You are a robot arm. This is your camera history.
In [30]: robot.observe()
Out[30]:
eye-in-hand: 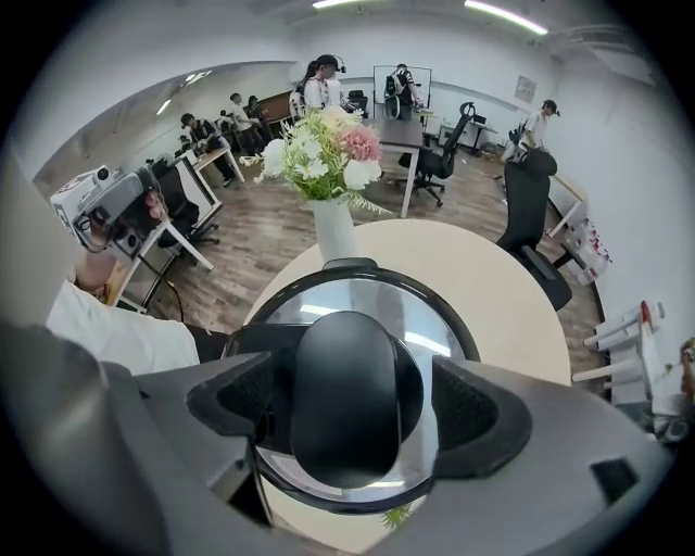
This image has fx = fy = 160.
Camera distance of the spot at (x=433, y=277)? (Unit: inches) 17.1 inches
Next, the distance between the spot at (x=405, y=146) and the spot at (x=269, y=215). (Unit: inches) 67.3 inches
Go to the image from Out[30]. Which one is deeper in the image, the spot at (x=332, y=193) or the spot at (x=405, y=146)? the spot at (x=405, y=146)
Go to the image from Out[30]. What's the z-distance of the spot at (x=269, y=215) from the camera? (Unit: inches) 74.7 inches
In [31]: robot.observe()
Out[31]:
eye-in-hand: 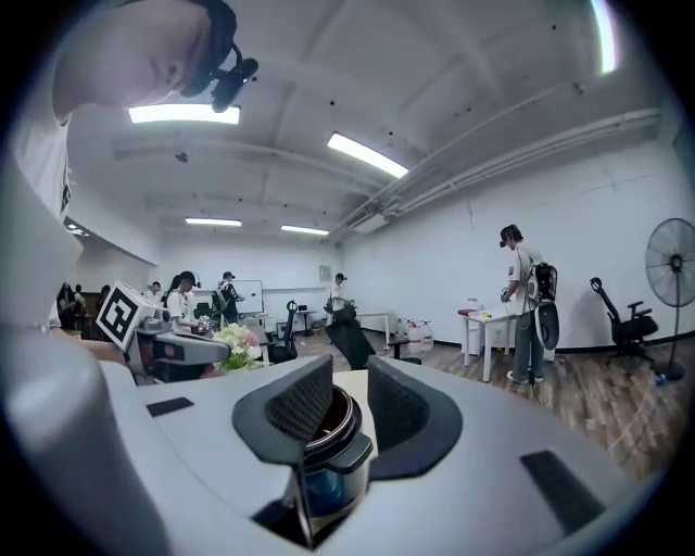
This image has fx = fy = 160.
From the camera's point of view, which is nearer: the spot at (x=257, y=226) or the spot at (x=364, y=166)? the spot at (x=364, y=166)
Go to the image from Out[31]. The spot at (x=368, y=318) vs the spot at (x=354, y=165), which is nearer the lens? the spot at (x=354, y=165)
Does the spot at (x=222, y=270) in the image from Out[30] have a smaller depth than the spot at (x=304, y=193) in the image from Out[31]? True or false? true
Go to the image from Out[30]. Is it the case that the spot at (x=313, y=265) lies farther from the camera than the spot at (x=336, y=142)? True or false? true
